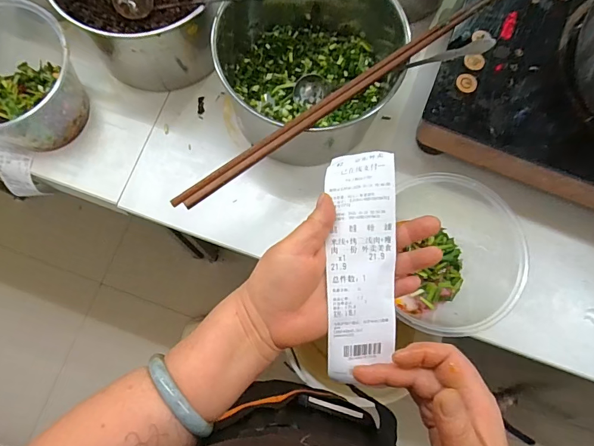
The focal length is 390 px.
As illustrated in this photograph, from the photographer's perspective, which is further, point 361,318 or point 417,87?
point 417,87

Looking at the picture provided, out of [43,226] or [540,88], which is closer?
[540,88]

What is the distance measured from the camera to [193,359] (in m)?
0.28

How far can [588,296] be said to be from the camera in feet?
1.70

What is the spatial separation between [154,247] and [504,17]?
107.4 centimetres

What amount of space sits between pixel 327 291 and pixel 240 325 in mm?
72

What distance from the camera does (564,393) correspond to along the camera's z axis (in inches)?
33.19

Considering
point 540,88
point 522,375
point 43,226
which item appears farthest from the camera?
point 43,226

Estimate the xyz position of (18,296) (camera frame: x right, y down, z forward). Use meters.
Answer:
(-0.961, 0.253, 1.316)

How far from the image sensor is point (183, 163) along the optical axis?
21.37 inches

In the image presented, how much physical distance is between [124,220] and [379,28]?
3.349 feet

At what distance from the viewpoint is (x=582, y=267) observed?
1.715 feet

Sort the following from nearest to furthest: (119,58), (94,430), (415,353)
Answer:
(94,430)
(415,353)
(119,58)

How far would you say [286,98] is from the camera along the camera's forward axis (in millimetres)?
555

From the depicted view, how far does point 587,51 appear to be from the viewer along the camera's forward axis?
0.46 meters

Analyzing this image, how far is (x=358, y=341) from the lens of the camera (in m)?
0.31

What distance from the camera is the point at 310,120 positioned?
420mm

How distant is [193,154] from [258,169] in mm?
98

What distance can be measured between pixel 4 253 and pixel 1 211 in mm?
147

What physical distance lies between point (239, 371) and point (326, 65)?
0.43 metres

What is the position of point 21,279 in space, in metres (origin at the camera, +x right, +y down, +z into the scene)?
(-0.952, 0.196, 1.320)

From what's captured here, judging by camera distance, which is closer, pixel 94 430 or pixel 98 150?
pixel 94 430

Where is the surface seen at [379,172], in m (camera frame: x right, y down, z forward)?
(0.064, -0.039, 0.312)
